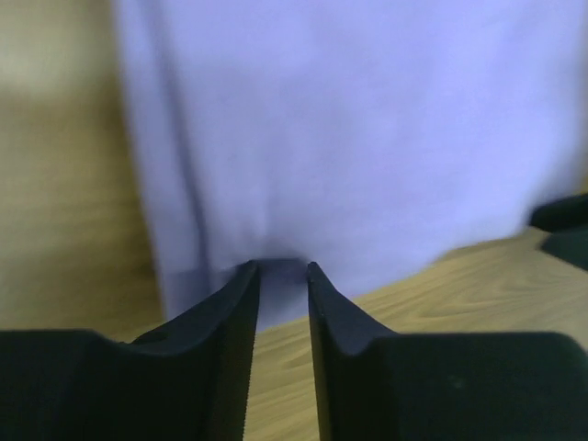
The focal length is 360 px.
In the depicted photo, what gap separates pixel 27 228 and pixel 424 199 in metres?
0.18

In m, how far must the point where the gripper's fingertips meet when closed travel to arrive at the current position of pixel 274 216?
0.03

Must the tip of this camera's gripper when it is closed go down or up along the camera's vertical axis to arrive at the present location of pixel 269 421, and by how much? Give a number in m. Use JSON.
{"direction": "down", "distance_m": 0.091}

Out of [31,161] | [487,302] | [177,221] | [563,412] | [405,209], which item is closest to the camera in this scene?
[563,412]

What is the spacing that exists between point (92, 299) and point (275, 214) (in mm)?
81

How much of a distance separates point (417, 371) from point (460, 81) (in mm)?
181

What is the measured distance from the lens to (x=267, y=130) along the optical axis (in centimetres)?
14.9

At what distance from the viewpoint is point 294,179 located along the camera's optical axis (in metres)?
0.16

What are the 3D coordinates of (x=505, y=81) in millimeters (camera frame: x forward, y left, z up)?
(186, -110, 75)

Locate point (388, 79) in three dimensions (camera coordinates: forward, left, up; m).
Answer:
(0.162, -0.042, 0.066)

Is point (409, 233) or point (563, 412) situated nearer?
point (563, 412)

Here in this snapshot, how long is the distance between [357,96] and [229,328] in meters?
0.12

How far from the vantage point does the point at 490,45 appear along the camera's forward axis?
0.17 metres

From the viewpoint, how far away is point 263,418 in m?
0.20

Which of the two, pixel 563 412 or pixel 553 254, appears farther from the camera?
pixel 553 254

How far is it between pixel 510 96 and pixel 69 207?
8.48 inches

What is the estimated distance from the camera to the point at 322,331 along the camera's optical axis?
78 mm

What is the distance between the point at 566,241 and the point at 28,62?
10.14 inches

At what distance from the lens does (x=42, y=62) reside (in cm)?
11.3

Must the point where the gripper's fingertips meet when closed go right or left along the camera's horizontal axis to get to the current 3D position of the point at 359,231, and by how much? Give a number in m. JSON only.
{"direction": "right", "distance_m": 0.039}

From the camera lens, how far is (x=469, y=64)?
0.569 feet

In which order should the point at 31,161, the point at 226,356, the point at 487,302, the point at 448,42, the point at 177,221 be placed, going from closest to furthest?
the point at 226,356, the point at 31,161, the point at 177,221, the point at 448,42, the point at 487,302

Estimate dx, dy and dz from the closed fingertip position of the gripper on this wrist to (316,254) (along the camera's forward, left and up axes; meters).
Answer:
(0.032, -0.016, 0.004)

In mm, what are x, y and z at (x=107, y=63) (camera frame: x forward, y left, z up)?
(122, 65, 55)

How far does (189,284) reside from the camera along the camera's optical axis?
15.3 cm

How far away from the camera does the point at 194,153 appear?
13.5cm

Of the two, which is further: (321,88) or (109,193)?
(321,88)
